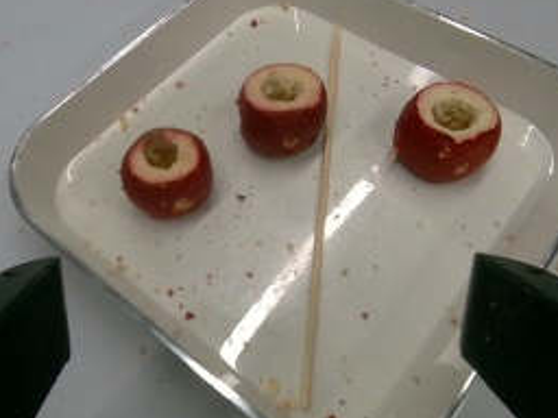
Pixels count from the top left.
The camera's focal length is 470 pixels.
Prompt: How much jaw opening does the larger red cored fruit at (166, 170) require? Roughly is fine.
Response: 3 cm

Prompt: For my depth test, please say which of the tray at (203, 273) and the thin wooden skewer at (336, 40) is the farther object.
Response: The thin wooden skewer

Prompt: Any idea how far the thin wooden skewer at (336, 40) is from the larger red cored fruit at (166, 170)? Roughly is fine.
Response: 10 cm

